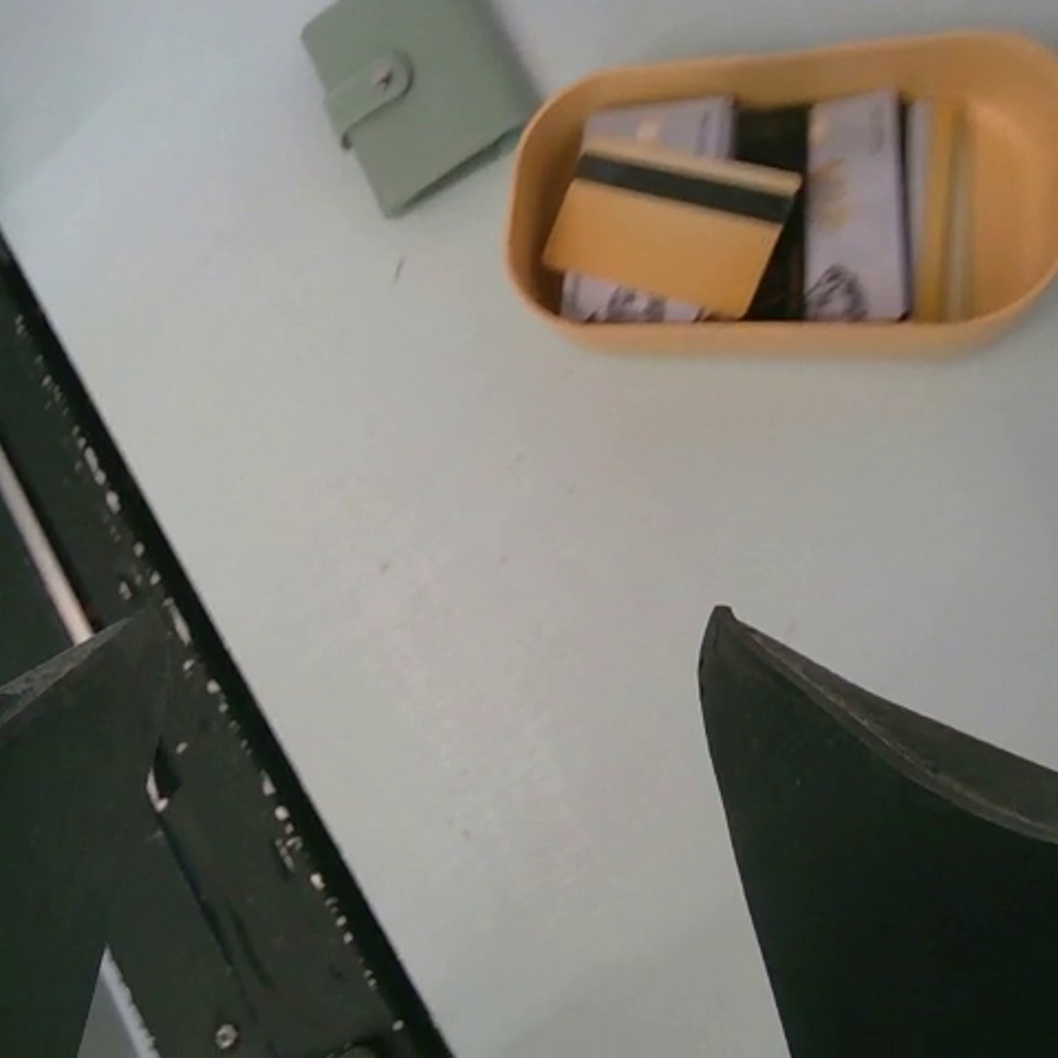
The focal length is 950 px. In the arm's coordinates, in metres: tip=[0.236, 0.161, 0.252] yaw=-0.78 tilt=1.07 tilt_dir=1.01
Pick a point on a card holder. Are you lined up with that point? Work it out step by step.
Card holder: pixel (428, 98)
Where the gripper would land if lowered straight down: (660, 651)
Offset right in the image ≈ -0.089 m
Offset up in the image ≈ 0.241 m
Image right, in the arm's axes = (cos(yaw), sin(yaw)) = (cos(-0.78), sin(-0.78)) = (0.711, -0.703)
Image up, in the arm's axes = (-sin(yaw), cos(yaw)) = (0.703, 0.711)
Move = offset right × image right + offset up × image up = -0.089 × (0.711, -0.703) + 0.241 × (0.703, 0.711) = (0.106, 0.234) m
Goal = tip + move = (0.236, 0.161) + (0.106, 0.234) = (0.342, 0.395) m
Distance to move = √(0.106² + 0.234²) = 0.257 m
Lined up (within 0.02 m)? 0.257 ≥ 0.02, so no
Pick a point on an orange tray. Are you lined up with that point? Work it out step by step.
Orange tray: pixel (992, 76)
Where the gripper would land if lowered straight down: (660, 651)
Offset right in the image ≈ 0.123 m
Offset up in the image ≈ 0.192 m
Image right, in the arm's axes = (cos(yaw), sin(yaw)) = (cos(-0.78), sin(-0.78)) = (0.711, -0.703)
Image up, in the arm's axes = (-sin(yaw), cos(yaw)) = (0.703, 0.711)
Move = offset right × image right + offset up × image up = 0.123 × (0.711, -0.703) + 0.192 × (0.703, 0.711) = (0.222, 0.050) m
Goal = tip + move = (0.236, 0.161) + (0.222, 0.050) = (0.458, 0.211) m
Distance to move = √(0.222² + 0.050²) = 0.228 m
Lined up (within 0.02 m)? 0.228 ≥ 0.02, so no
